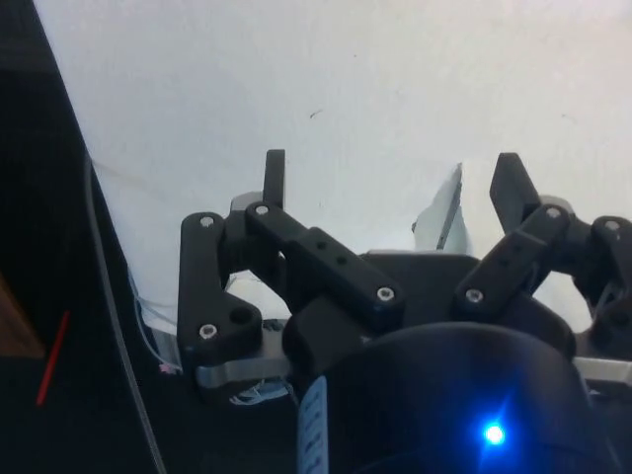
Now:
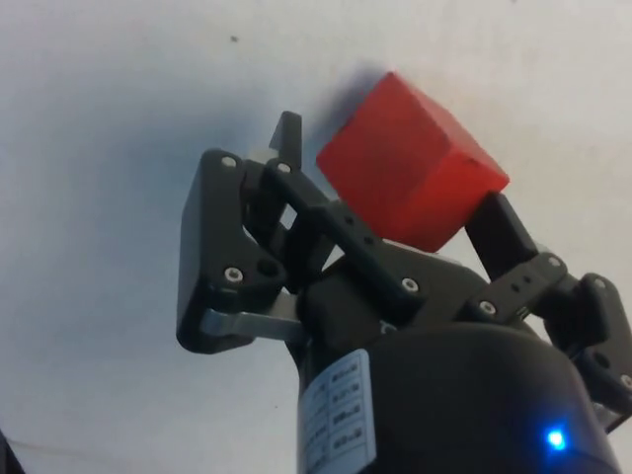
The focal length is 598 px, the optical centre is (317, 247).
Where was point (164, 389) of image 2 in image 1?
[208, 138]
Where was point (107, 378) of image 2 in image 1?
[168, 125]
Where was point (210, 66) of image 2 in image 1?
out of view
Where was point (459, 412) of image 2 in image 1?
on the gripper
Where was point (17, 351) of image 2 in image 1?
[108, 94]
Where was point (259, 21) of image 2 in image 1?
out of view
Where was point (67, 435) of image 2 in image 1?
[140, 177]
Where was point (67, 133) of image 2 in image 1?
out of view
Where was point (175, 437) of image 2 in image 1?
[216, 186]
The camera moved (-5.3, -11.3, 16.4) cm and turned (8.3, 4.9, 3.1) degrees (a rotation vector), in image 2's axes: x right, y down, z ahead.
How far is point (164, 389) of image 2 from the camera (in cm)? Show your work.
In image 1: (208, 138)
Lens distortion: small
Without the rotation = (208, 138) rotated by (-8.3, -4.9, -3.1) degrees = (153, 232)
Disparity in y = 232 - 389 = -157 px
Pixels from centre = 232 - 247 = -15 px
Depth = (focal length * move down - pixels from centre * move ahead) / disparity = (598 * (-11.3) - (-15) * 16.4) / (-157) = (-6757.4 - (-246)) / (-157) = -6511.4 / (-157) = 41.5 cm
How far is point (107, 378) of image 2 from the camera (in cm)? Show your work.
In image 1: (168, 125)
Lens distortion: small
Without the rotation = (168, 125) rotated by (-8.3, -4.9, -3.1) degrees = (111, 221)
Disparity in y = 221 - 378 = -157 px
Pixels from centre = 221 - 247 = -26 px
Depth = (focal length * move down - pixels from centre * move ahead) / disparity = (598 * (-11.3) - (-26) * 16.4) / (-157) = (-6757.4 - (-426.4)) / (-157) = -6331 / (-157) = 40.3 cm
